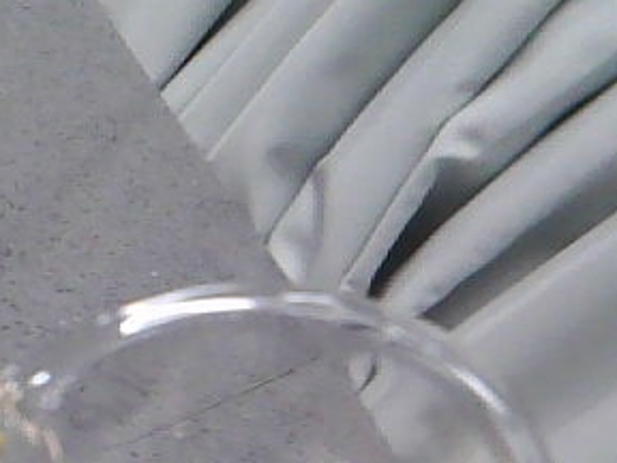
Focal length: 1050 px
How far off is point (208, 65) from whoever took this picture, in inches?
It's roughly 25.7 inches from the lens.
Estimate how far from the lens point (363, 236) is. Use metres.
Its depth is about 0.593 metres.
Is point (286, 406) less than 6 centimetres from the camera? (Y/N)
N
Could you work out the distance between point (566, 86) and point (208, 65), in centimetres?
Looks like 23.0 centimetres.
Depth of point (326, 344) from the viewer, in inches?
The depth is 4.1 inches.
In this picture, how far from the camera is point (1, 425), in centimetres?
Depth: 10.1 centimetres.
